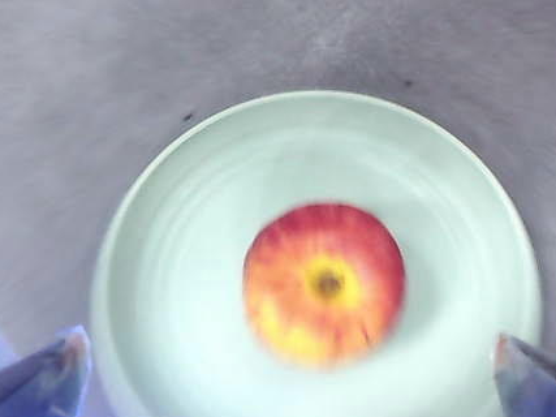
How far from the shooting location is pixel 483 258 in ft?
0.92

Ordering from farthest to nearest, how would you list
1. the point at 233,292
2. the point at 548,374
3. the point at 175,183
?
the point at 175,183
the point at 233,292
the point at 548,374

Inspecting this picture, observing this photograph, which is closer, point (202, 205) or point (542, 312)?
point (542, 312)

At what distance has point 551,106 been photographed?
0.31 m

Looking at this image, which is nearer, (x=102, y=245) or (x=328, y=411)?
(x=328, y=411)

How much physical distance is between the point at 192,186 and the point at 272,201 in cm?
4.4

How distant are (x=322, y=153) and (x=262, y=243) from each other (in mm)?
96

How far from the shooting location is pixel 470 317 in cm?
27.2

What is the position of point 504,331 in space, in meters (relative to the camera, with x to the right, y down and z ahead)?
(0.102, 0.056, 0.261)

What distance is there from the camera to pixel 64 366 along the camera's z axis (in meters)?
0.10

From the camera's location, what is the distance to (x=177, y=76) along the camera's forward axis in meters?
0.34

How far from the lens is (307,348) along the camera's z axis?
22.6 cm

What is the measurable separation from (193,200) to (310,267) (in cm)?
11.0

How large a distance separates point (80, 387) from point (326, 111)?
239mm

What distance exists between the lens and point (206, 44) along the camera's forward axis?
1.114ft

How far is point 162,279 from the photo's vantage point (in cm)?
29.8

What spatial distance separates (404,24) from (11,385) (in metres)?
0.30

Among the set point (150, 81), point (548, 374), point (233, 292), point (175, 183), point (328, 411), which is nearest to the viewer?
point (548, 374)

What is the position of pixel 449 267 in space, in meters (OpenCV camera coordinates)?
(0.085, 0.029, 0.287)

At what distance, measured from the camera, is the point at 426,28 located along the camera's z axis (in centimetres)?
33.0

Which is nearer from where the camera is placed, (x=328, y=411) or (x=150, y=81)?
(x=328, y=411)

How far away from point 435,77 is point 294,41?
81 millimetres

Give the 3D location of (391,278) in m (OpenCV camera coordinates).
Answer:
(0.044, 0.027, 0.225)
